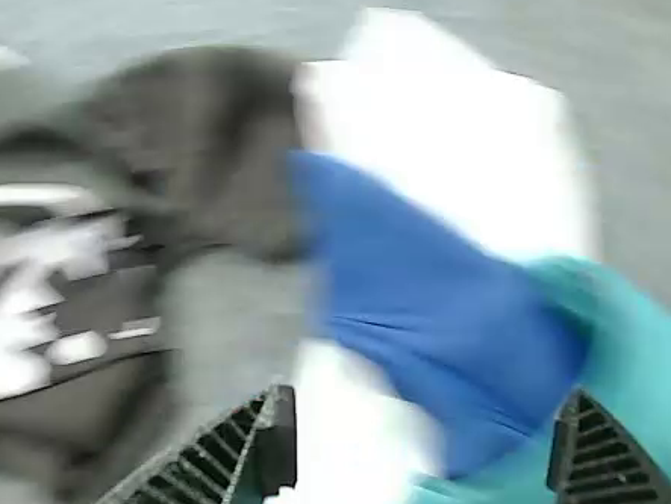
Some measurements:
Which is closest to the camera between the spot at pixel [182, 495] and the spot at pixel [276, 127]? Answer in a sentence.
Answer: Comparing the spot at pixel [182, 495] with the spot at pixel [276, 127], the nearer to the camera is the spot at pixel [182, 495].
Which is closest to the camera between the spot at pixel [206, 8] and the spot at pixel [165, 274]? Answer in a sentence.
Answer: Comparing the spot at pixel [206, 8] with the spot at pixel [165, 274], the nearer to the camera is the spot at pixel [165, 274].
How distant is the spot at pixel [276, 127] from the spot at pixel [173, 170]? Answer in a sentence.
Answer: The 3D distance between the spot at pixel [173, 170] and the spot at pixel [276, 127] comes to 0.051 meters.
